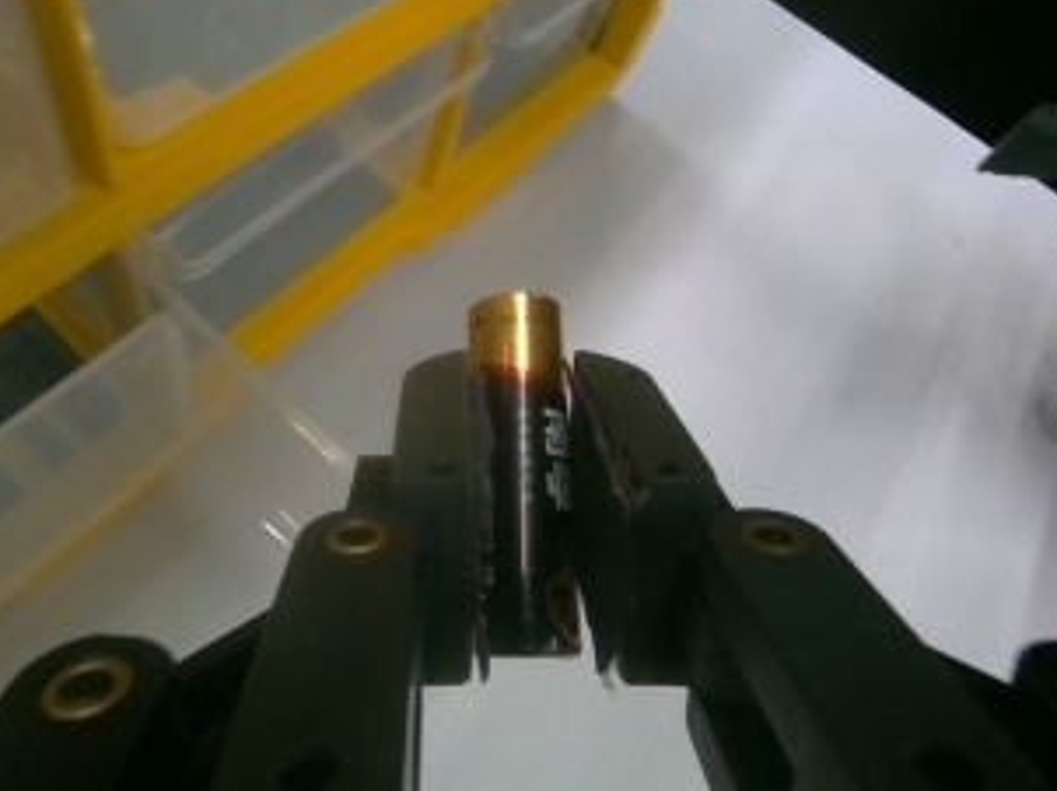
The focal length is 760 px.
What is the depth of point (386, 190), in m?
0.264
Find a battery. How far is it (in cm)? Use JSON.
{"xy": [526, 586], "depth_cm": 8.1}
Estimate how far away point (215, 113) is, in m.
0.155
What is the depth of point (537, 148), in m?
0.319
